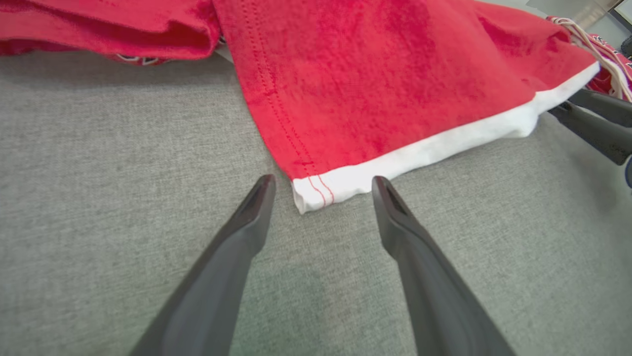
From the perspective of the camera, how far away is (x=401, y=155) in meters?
0.13

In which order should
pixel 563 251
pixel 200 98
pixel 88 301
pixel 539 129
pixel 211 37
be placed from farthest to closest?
pixel 539 129 > pixel 563 251 > pixel 200 98 > pixel 211 37 > pixel 88 301

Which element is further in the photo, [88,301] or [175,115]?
[175,115]

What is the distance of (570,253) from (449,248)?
0.347 feet

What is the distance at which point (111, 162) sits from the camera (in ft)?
0.34

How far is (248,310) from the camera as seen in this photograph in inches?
3.68

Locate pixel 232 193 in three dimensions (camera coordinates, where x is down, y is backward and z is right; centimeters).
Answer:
(1.0, -11.0, -3.8)

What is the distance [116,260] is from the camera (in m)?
0.09

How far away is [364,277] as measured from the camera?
0.11 metres

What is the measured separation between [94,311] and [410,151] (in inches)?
5.87

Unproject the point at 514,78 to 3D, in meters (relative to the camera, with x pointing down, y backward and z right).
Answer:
(-0.051, -0.130, 0.110)

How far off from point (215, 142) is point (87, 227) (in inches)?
2.37

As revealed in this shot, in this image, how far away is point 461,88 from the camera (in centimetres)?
12.2

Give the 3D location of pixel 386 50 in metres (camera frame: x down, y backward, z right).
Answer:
(-0.065, -0.129, 0.038)

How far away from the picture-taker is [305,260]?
0.11 metres

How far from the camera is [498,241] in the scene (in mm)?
140

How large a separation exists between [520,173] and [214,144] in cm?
20.4

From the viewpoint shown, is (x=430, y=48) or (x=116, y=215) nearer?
(x=116, y=215)

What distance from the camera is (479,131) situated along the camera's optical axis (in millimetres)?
122

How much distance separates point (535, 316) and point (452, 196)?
0.268 feet

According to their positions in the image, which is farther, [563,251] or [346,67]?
[563,251]

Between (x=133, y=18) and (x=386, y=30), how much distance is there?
0.386ft

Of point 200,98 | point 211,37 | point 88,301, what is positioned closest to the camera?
point 88,301
